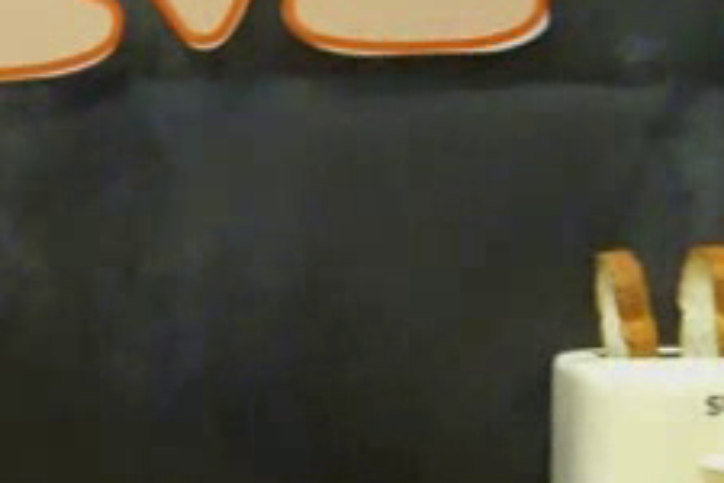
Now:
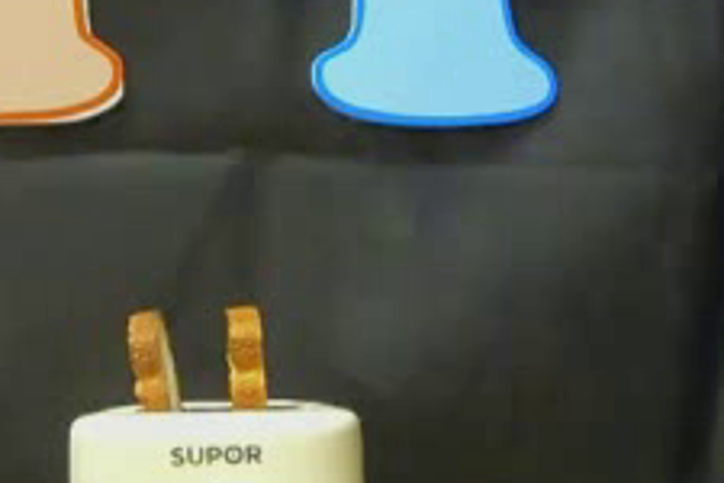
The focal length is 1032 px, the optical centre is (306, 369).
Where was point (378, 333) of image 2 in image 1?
out of view
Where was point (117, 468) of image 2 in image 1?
[634, 418]
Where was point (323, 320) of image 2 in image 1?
out of view
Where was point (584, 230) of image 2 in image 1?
out of view
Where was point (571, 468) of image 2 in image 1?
out of view
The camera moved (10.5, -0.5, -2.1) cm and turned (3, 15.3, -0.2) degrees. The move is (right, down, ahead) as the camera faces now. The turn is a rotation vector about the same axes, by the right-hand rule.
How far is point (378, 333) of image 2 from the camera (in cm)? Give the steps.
Same point in image 1: out of view, so can't triangulate
Estimated depth: about 66.1 cm
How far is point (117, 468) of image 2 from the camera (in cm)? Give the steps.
Same point in image 1: (634, 418)
Lens distortion: too large to triangulate
Estimated depth: about 43.0 cm
